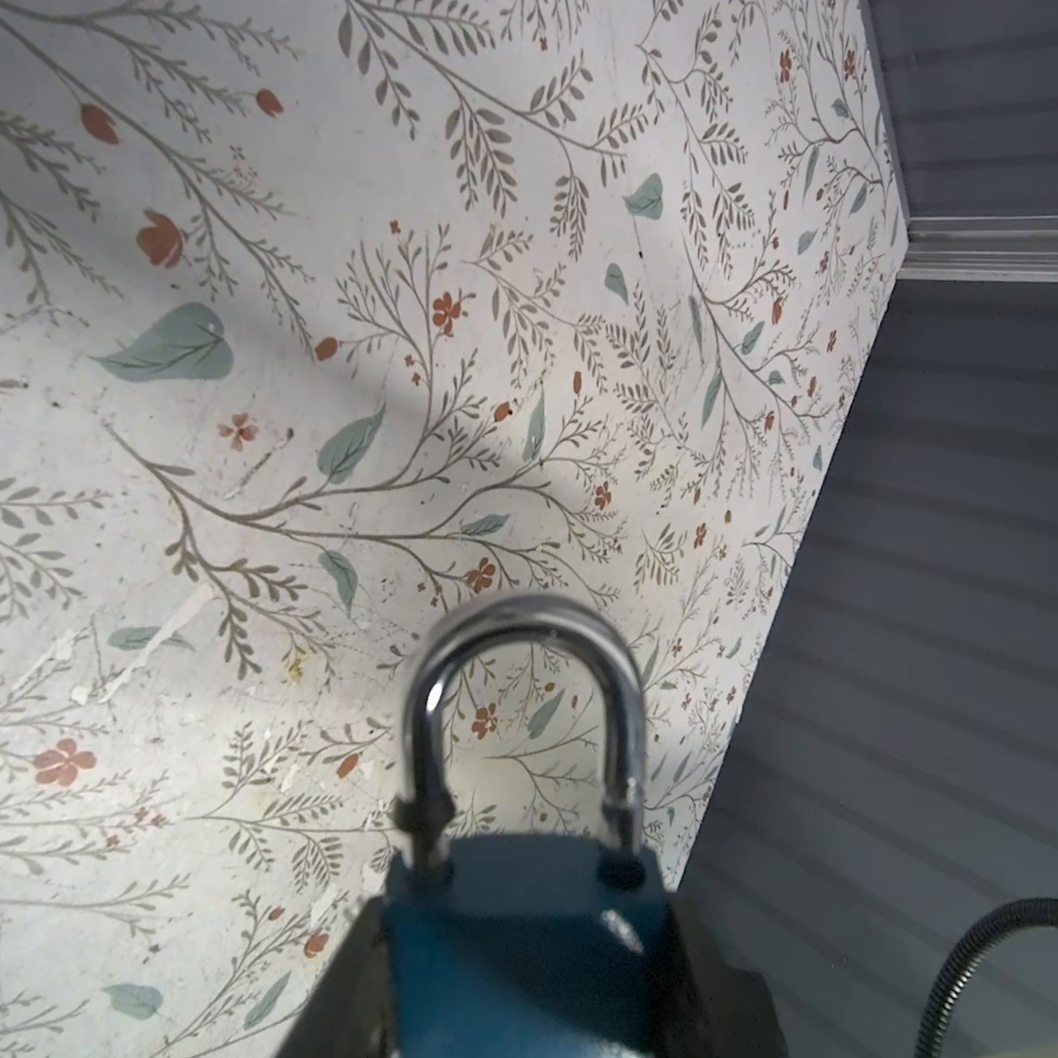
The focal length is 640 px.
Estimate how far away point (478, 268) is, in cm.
24.0
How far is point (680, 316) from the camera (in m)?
0.35
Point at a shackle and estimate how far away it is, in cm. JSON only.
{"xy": [484, 624], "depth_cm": 7.8}
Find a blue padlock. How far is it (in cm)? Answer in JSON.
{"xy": [529, 924], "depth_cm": 7.7}
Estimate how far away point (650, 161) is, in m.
0.29
